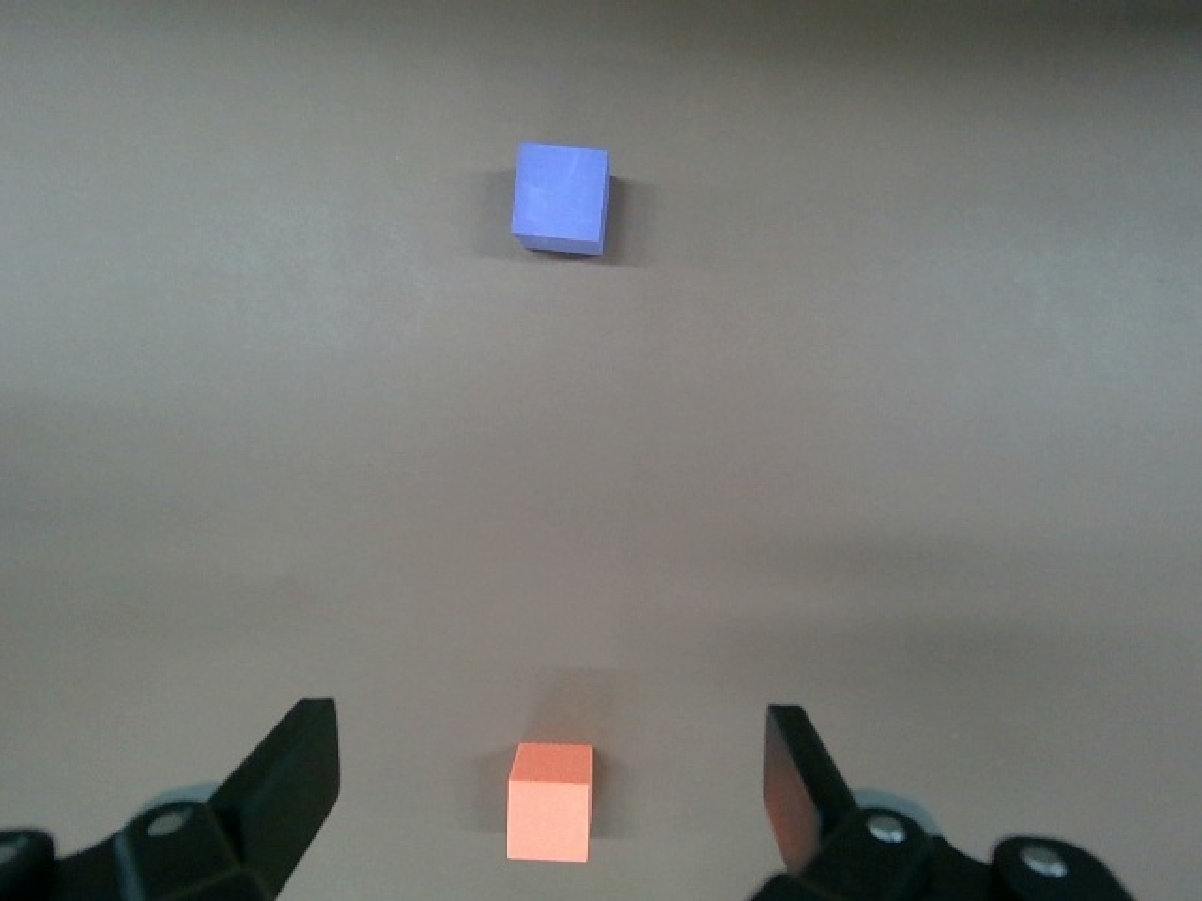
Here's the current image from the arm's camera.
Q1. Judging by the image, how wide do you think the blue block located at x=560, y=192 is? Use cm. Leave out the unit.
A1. 6.0

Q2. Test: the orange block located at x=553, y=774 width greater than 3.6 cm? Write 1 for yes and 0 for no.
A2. 1

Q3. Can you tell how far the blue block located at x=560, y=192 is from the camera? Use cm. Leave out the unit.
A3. 48.6

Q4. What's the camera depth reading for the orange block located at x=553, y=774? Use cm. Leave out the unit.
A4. 55.0

